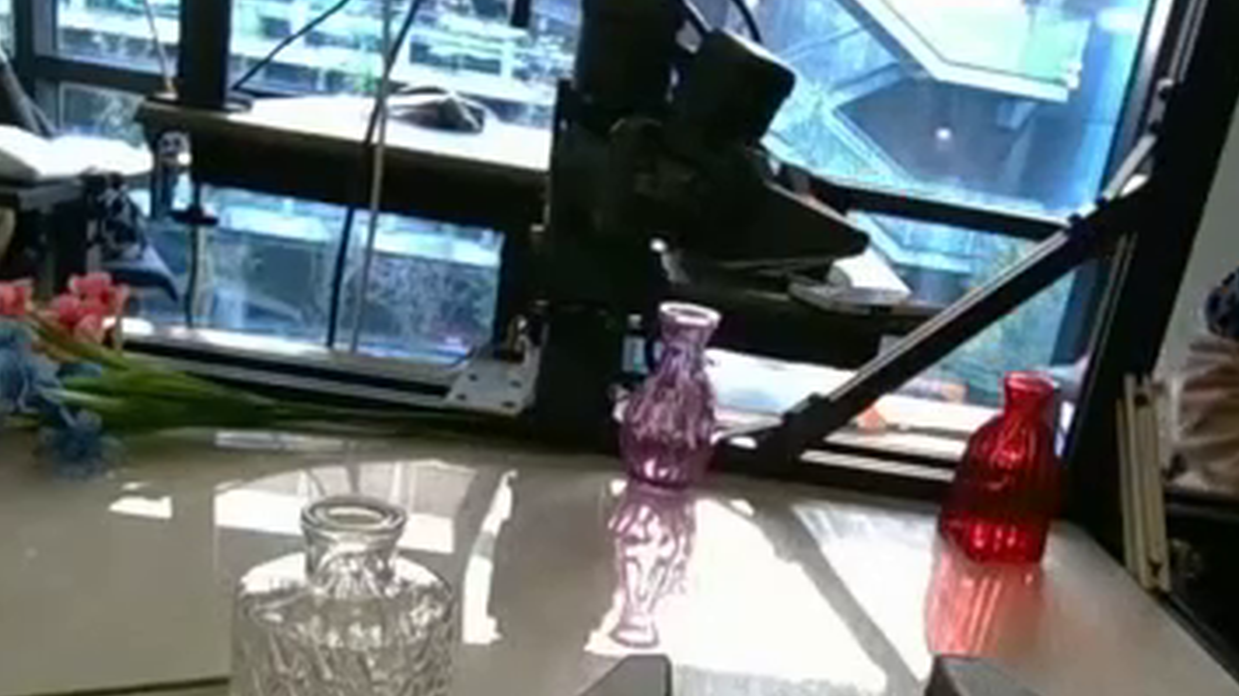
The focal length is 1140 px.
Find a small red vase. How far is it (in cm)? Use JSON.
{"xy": [1006, 501], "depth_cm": 71.4}
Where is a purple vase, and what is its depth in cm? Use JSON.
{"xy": [656, 466], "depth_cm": 69.4}
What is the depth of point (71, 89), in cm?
274.3
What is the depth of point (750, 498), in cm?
74.7
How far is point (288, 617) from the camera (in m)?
0.318
